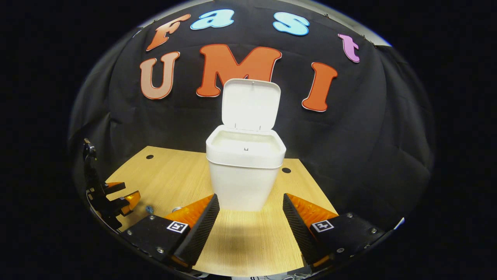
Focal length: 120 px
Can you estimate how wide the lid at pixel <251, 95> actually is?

18.6 cm.

